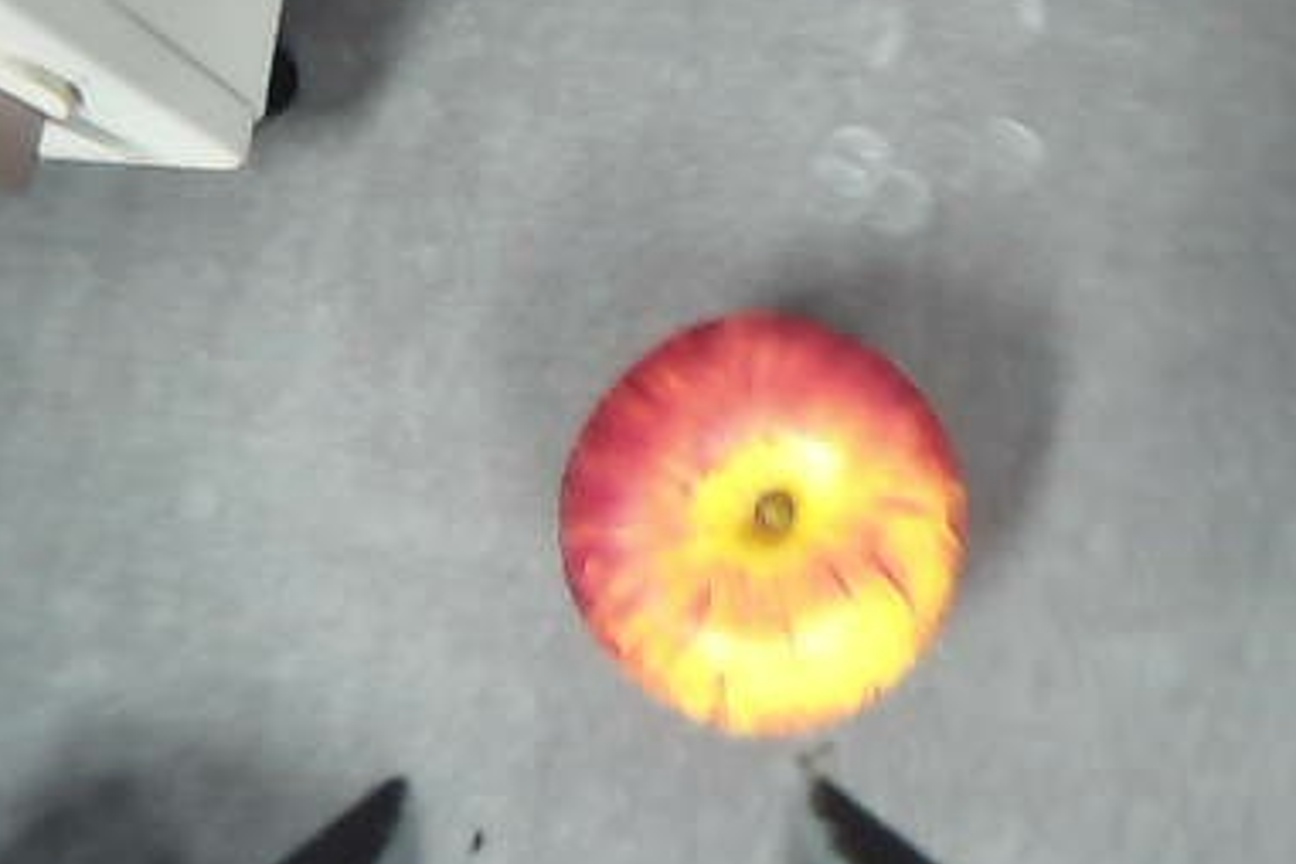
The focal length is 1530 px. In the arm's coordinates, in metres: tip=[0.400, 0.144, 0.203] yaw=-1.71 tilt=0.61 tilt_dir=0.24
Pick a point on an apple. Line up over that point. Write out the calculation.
Apple: at (767, 522)
Spot straight below the gripper: (836, 819)
Offset right in the image ≈ -0.005 m
Offset up in the image ≈ 0.050 m
Image right, in the arm's axes = (cos(yaw), sin(yaw)) = (cos(-1.71), sin(-1.71)) = (-0.139, -0.990)
Image up, in the arm's axes = (-sin(yaw), cos(yaw)) = (0.990, -0.139)
Move = offset right × image right + offset up × image up = -0.005 × (-0.139, -0.990) + 0.050 × (0.990, -0.139) = (0.050, -0.002) m
New position = tip + move = (0.400, 0.144) + (0.050, -0.002) = (0.450, 0.142) m
Length of the move = √(0.050² + (-0.002)²) = 0.050 m
Lined up before the move (within 0.02 m)? 0.050 ≥ 0.02, so no
